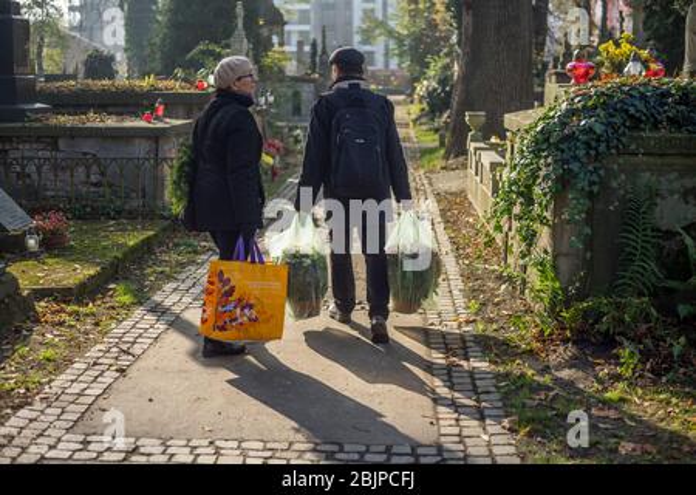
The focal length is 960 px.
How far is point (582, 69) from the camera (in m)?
8.72
